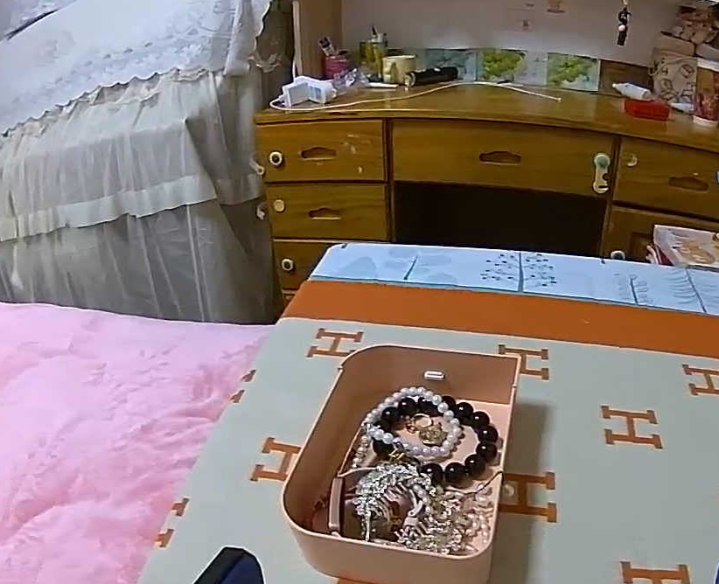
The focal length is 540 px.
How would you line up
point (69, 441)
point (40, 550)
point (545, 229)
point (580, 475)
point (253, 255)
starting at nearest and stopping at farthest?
point (580, 475) < point (40, 550) < point (69, 441) < point (545, 229) < point (253, 255)

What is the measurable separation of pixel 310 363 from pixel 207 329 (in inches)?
14.91

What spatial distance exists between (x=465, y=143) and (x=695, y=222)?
541mm

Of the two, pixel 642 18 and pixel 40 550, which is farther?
pixel 642 18

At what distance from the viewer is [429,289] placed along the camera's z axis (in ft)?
1.897

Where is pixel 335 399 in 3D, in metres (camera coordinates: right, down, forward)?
(-0.018, 0.076, 0.382)

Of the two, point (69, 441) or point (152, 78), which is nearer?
point (69, 441)

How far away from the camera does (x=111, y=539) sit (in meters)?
0.492

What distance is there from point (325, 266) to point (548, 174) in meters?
0.672

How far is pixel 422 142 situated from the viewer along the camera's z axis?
117.7 centimetres

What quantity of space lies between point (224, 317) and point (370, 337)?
3.324 ft

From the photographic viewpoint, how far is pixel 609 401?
397 mm

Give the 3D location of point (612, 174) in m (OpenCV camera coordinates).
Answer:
(0.525, -0.274, 1.053)

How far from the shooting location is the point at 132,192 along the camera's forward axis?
136.0 cm

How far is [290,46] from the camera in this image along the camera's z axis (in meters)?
1.422

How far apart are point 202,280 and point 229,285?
77 millimetres

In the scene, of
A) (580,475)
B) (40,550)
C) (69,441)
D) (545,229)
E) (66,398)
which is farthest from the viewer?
(545,229)

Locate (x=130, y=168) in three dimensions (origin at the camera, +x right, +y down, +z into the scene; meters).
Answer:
(-0.620, -0.349, 1.332)

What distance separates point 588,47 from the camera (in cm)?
138.8

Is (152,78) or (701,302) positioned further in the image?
(152,78)

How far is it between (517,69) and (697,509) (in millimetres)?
1487

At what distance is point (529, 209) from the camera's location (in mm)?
1201

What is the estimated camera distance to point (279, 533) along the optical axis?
33.0cm
